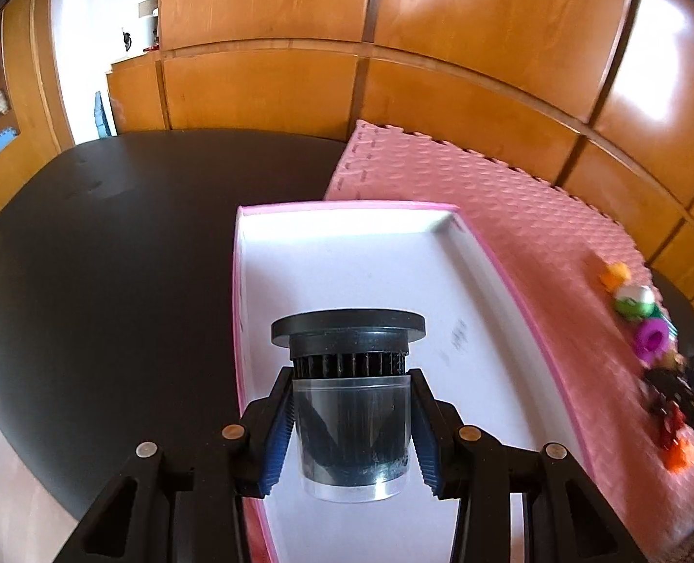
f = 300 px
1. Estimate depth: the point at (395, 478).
approx. 85 mm
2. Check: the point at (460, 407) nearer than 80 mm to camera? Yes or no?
no
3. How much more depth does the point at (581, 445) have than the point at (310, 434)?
approx. 35 mm
